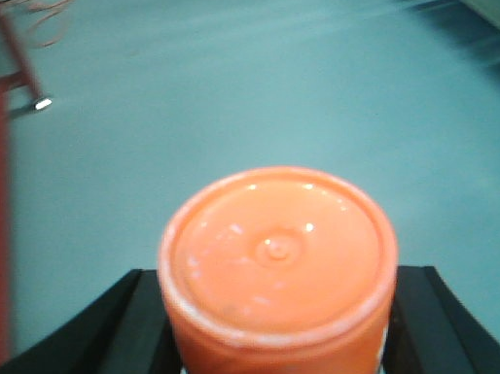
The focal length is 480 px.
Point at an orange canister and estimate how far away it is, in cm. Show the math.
Position in the image: (278, 258)
Edges: (162, 291), (393, 291)
Span in pixels = 393 − 162 = 231 px
True span ≈ 4.6 cm
Depth = focal length × true span / span in pixels = 480 × 4.6 / 231 = 9.6 cm
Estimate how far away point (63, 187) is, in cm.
147.1
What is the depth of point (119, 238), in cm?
135.8
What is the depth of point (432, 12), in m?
2.142
